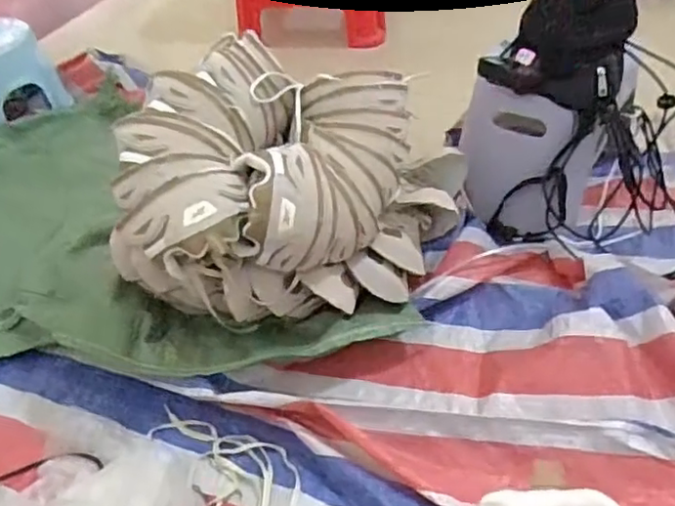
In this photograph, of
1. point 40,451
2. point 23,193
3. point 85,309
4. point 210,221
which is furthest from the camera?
point 23,193

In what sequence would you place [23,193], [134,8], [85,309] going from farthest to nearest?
[134,8] → [23,193] → [85,309]

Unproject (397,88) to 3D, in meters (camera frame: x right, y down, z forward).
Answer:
(0.084, -0.233, 0.886)

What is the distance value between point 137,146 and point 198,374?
12.10 inches

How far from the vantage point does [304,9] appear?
1555mm

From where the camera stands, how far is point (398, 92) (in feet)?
2.911

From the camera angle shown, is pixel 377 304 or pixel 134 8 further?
pixel 134 8

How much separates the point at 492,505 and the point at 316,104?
23.90 inches

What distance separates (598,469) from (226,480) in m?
0.445

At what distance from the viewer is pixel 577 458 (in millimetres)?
753

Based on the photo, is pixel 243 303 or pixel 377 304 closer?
pixel 243 303

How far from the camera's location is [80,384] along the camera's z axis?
34.90 inches

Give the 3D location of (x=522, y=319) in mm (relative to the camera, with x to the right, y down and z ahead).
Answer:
(267, 97, 920)

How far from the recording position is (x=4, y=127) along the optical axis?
129.1 cm

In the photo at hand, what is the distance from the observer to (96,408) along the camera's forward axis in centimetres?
86.4

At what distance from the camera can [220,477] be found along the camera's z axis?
0.769 metres

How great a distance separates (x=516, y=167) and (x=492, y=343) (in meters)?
0.296

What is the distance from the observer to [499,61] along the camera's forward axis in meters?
0.943

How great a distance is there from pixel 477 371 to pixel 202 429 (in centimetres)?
37.9

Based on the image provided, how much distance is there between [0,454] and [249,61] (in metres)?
0.616

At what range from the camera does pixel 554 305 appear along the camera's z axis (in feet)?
3.034

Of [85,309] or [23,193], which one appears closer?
[85,309]

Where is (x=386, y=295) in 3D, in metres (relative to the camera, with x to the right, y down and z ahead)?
(0.068, 0.060, 0.877)
